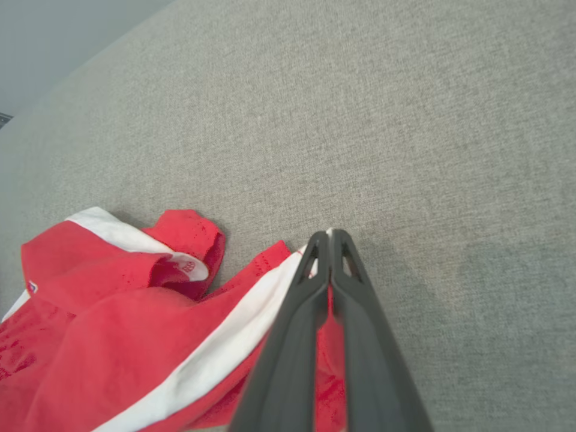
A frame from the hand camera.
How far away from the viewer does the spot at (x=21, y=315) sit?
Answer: 25.9 centimeters
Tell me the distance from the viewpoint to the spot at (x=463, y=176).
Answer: 13.1 centimeters
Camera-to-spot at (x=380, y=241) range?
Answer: 14.5 centimeters
